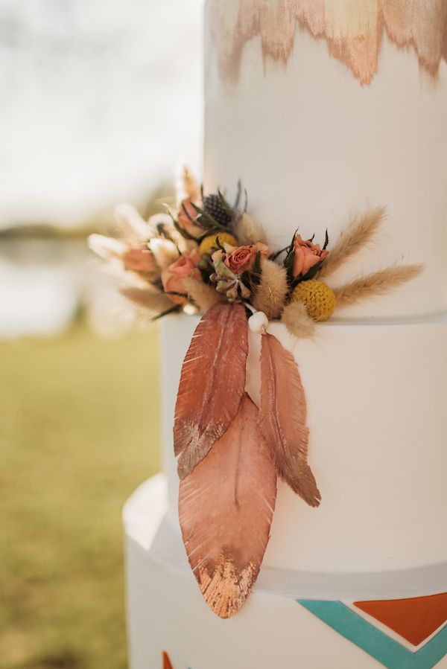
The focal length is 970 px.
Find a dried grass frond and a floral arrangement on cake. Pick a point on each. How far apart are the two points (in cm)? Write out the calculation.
Dried grass frond: at (376, 283), depth ≈ 58.8 cm
Floral arrangement on cake: at (217, 356), depth ≈ 57.9 cm
Difference in the image plane ≈ 10.7 cm
Depth difference = 58.8 − 57.9 = 0.9 cm
Total distance = √(difference in the image plane² + depth difference²) = √(10.7² + 0.9²) = 10.7 cm
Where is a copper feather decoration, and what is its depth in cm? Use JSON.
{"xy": [230, 512], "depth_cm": 57.1}
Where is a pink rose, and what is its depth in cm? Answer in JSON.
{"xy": [180, 275], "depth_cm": 60.7}
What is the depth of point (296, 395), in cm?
57.7
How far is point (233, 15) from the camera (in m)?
0.614
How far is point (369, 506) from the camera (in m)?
0.590
